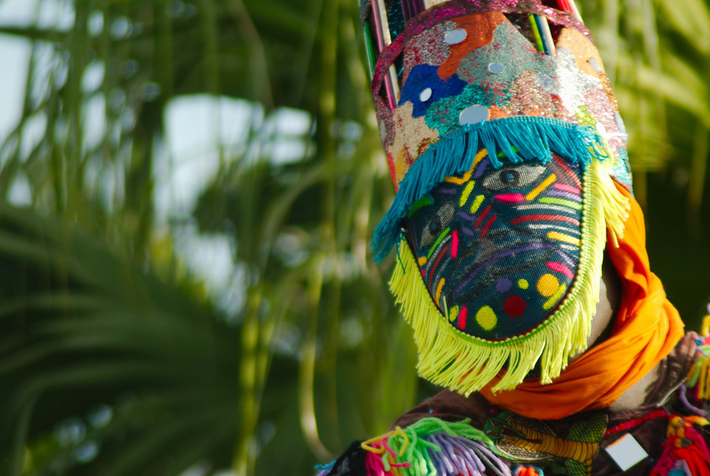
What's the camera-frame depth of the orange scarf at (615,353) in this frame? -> About 93.1 centimeters.
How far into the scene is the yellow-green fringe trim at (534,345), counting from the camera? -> About 91.4 centimeters.
